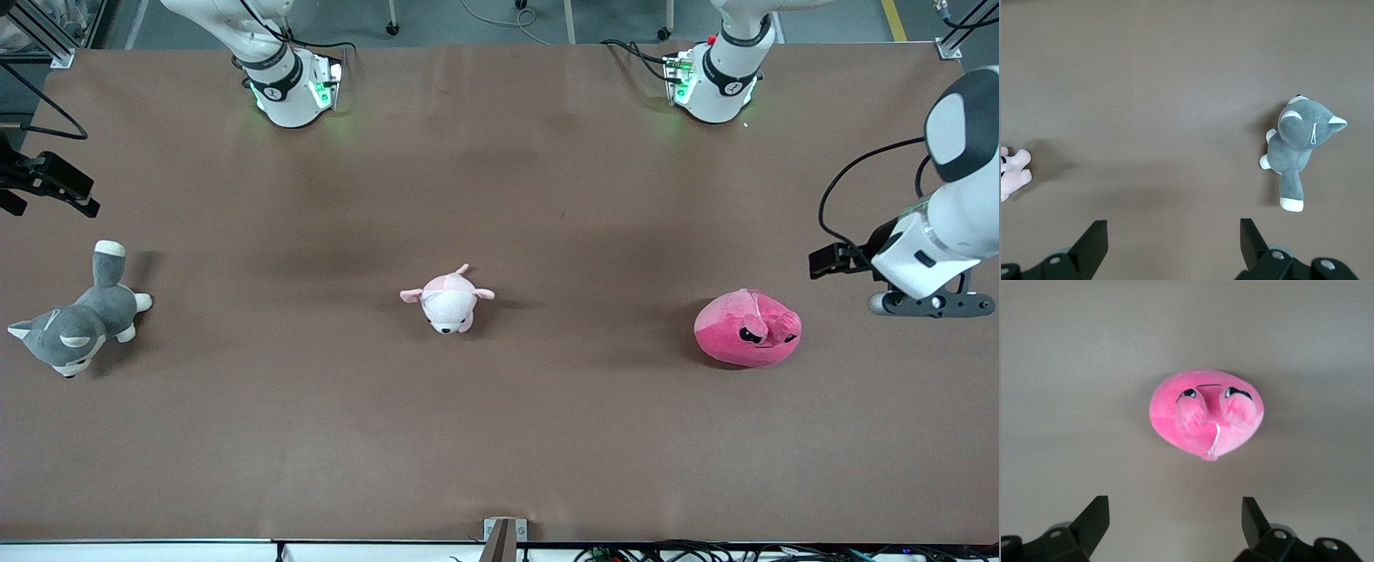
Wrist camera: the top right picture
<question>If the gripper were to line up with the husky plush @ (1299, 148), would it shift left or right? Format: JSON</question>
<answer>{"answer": "right"}</answer>
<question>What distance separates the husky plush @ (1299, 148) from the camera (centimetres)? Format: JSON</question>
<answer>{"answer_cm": 51.2}</answer>
